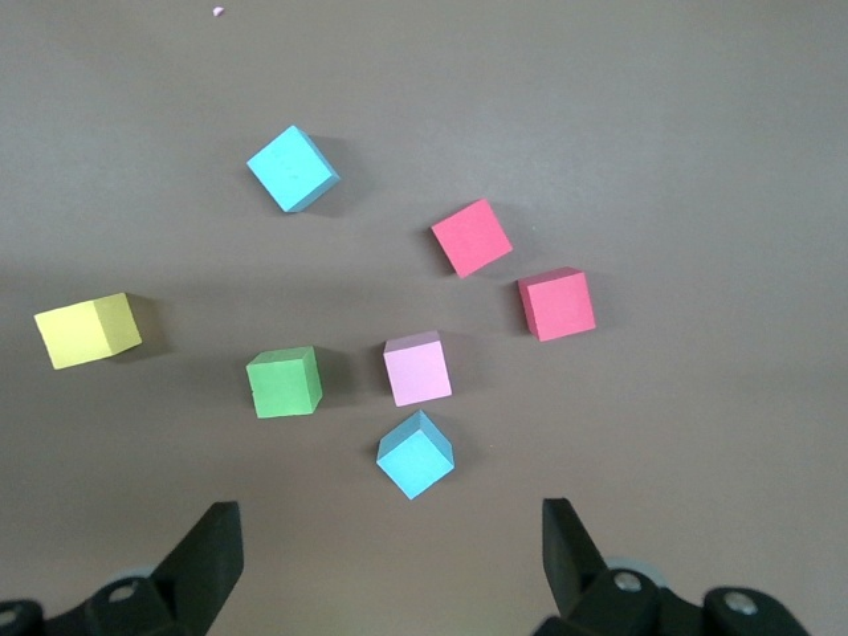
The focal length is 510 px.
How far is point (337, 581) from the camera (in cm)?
64.2
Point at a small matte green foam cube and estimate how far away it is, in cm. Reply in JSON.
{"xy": [284, 378], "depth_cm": 52.9}
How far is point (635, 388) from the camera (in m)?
0.601
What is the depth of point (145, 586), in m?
0.106
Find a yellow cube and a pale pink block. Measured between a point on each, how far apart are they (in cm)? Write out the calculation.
Yellow cube: at (93, 330), depth ~ 51.5 cm
Pale pink block: at (416, 367), depth ~ 52.8 cm
Gap in the image plane ~ 33.0 cm
Depth gap = 52.8 - 51.5 = 1.3 cm
Total distance = sqrt(gap in the image plane**2 + depth gap**2) = sqrt(33.0**2 + 1.3**2) = 33.0 cm
